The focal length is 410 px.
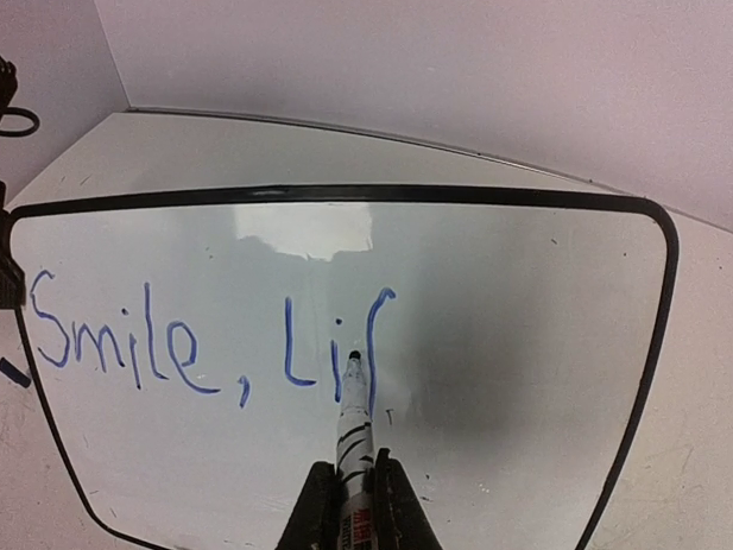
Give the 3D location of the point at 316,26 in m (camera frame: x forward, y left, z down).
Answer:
(0.468, 0.063, -0.326)

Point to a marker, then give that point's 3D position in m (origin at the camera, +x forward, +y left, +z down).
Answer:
[353, 421], at (0.110, 0.003, 0.041)

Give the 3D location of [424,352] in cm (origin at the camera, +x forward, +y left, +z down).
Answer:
(14.1, -2.0, 2.7)

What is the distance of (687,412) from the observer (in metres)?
0.26

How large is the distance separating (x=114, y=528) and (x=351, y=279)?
0.23 metres

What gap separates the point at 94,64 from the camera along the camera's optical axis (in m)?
0.58

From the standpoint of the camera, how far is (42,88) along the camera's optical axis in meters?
0.50

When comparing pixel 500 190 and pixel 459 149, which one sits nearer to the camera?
pixel 500 190

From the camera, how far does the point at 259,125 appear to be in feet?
1.85

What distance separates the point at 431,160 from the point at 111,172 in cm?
46.3

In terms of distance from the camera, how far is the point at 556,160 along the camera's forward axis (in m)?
0.49

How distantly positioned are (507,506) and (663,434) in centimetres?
20.2

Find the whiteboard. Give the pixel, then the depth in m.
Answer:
(517,345), 0.137 m

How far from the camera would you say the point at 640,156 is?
425 millimetres

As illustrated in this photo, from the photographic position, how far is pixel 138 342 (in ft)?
0.49

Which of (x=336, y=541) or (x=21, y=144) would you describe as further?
(x=21, y=144)

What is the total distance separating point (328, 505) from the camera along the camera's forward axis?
77mm

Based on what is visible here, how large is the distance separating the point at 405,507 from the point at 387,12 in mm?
503

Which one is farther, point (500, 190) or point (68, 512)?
point (68, 512)
